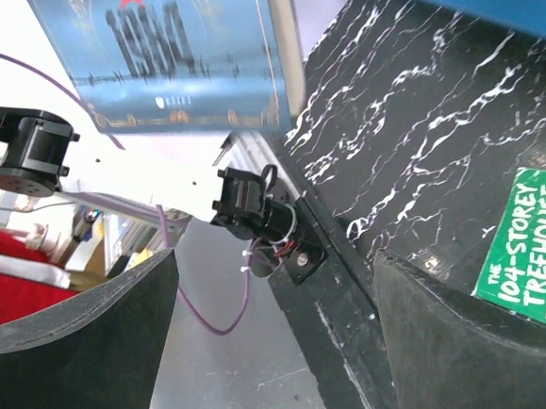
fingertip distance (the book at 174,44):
5.2 inches
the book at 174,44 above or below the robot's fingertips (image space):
above
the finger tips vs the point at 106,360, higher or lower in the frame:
higher
